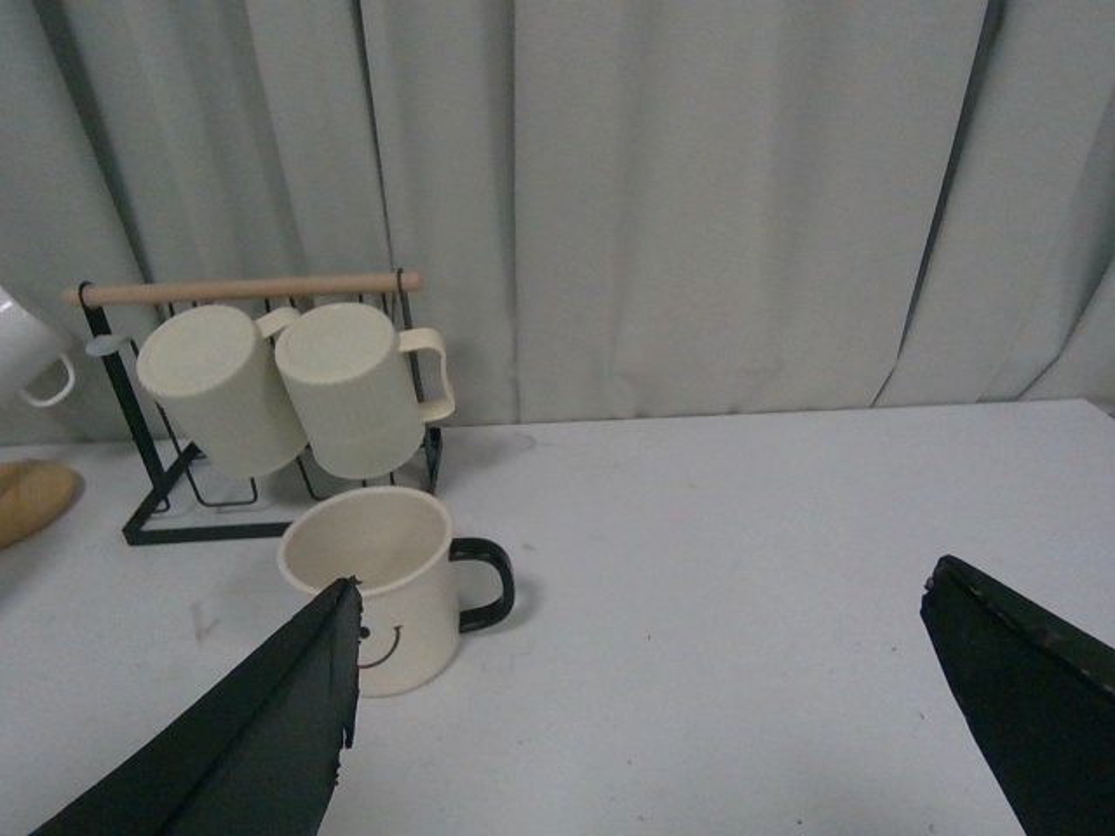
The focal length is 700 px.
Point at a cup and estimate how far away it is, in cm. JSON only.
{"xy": [385, 539], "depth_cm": 42.8}
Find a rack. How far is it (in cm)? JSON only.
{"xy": [389, 286], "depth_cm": 48.1}
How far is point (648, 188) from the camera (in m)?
0.517
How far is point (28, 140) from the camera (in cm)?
47.2
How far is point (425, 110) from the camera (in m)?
0.473
